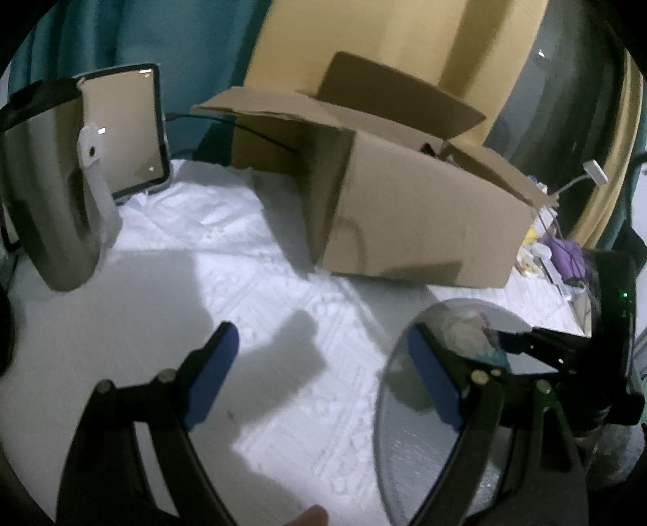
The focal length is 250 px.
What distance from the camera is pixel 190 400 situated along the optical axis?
0.063m

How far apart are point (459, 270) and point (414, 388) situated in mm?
142

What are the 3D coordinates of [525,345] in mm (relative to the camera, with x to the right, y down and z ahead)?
(175, 72, 151)

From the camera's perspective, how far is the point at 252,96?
0.671ft

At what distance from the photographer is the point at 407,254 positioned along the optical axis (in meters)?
0.216

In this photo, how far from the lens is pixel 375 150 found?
156mm

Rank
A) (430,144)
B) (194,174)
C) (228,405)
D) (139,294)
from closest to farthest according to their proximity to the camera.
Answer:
(228,405), (139,294), (194,174), (430,144)

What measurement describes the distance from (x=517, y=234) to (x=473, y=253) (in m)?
0.084

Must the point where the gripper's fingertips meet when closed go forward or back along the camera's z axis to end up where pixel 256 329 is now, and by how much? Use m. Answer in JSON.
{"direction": "forward", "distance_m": 0.038}

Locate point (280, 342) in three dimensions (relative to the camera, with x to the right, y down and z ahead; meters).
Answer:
(-0.029, 0.057, 0.167)

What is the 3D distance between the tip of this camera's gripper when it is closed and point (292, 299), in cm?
7.2

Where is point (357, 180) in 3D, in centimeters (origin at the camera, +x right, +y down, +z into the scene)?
(2.5, -5.8, 16.8)

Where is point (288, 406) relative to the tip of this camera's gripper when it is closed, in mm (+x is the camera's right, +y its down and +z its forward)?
(-21, 55, 3)

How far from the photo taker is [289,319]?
0.184 meters

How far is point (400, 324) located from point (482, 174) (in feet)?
0.943

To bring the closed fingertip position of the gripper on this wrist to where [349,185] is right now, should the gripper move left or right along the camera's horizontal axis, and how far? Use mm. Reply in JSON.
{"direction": "right", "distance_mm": 20}

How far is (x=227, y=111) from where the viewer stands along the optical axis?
13.8cm

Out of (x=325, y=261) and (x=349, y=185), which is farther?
(x=325, y=261)

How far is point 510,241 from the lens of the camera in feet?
0.787

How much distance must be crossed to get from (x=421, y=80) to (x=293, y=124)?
201 millimetres

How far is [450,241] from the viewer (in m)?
0.217

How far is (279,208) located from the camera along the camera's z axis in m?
0.292

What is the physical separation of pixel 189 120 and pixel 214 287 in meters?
0.316

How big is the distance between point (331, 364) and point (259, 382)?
0.053 m

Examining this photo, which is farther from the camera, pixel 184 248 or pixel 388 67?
pixel 388 67

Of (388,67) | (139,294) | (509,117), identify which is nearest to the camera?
(139,294)
